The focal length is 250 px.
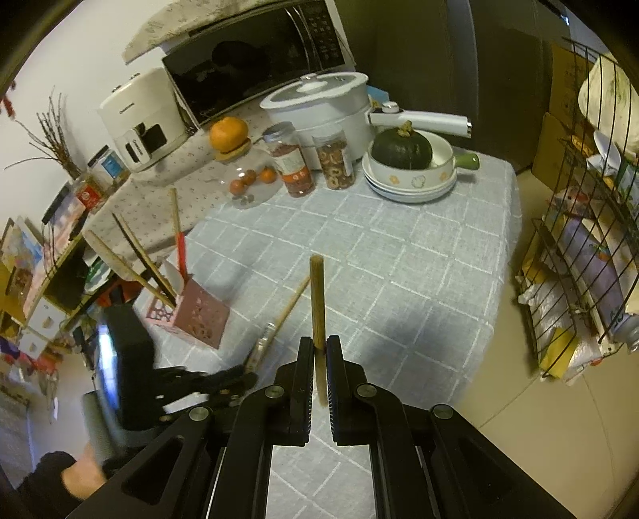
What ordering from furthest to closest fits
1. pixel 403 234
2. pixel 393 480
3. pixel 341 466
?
pixel 403 234 > pixel 341 466 > pixel 393 480

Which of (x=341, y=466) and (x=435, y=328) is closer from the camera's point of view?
(x=341, y=466)

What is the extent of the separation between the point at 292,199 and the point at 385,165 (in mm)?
207

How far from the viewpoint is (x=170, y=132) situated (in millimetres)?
520

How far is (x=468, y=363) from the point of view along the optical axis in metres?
0.238

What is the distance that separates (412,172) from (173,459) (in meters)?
0.392

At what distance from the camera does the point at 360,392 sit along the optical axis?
77mm

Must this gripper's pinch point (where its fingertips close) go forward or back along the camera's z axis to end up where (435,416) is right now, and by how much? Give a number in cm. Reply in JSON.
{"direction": "back", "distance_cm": 6.7}

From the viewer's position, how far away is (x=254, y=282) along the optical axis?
388 millimetres

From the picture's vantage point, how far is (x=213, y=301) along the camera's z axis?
33.7 centimetres

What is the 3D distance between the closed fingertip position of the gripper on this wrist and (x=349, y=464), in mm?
190

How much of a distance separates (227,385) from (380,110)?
20.68 inches

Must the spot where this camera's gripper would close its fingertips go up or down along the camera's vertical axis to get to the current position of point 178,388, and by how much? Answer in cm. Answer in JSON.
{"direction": "down", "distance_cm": 6.2}

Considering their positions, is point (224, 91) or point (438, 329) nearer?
point (438, 329)

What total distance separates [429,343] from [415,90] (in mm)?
742

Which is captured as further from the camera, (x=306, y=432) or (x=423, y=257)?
(x=423, y=257)

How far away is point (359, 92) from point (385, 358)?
0.460m

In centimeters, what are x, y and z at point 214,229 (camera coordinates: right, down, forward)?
(-23.6, -11.2, 49.9)

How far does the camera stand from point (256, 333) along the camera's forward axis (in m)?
0.336

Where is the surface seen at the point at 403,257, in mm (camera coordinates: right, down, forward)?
(118, -33, 337)

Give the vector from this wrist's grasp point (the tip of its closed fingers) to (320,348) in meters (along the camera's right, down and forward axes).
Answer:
(-0.002, -0.003, -0.012)

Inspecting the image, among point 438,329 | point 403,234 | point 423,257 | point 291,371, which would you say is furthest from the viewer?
point 403,234

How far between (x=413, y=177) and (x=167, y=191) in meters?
0.700

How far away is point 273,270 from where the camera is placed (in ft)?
1.279

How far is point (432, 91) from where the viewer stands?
1.619 ft

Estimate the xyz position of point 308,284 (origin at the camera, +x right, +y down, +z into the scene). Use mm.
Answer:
(-18, 6, 358)

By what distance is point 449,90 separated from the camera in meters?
0.435
